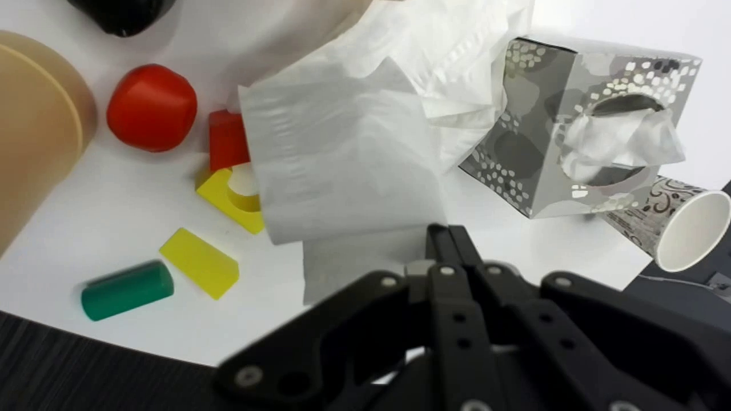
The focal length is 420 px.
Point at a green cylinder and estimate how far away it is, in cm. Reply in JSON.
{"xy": [127, 289], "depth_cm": 33.1}
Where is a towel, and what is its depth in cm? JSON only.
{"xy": [343, 160], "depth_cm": 16.9}
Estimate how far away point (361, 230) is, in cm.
16.8
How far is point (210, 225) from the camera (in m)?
0.353
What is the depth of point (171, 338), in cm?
38.8
